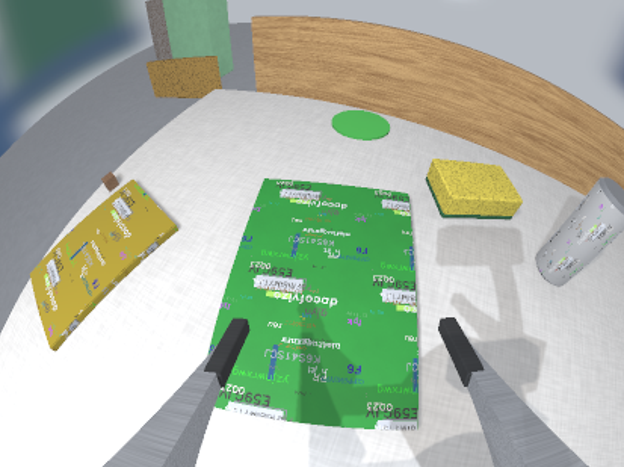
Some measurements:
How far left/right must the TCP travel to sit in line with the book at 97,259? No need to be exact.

27 centimeters left

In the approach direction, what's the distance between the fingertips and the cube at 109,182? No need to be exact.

20 centimeters

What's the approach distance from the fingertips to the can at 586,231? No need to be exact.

9 centimeters

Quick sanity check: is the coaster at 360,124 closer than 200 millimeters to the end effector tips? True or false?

false

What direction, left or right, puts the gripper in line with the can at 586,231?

right

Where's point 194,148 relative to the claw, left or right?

left

